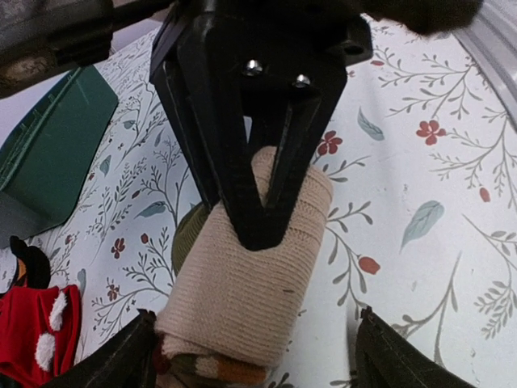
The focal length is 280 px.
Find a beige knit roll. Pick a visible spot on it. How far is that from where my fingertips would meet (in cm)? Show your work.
Where the fingertips would meet: pixel (256, 329), depth ≈ 9.4 cm
Beige knit roll: pixel (242, 282), depth ≈ 8.8 cm
Forward = object depth − fingertip depth = 8.8 − 9.4 = -0.6 cm
Right of the fingertips ≈ -0.5 cm
Down from the fingertips ≈ -2.1 cm
Straight-line distance = √(forward² + right² + down²) = √((-0.6)² + (-0.5)² + (-2.1)²) = 2.2 cm
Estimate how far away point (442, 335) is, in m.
0.084
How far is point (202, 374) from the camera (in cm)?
7.2
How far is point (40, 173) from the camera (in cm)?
21.4
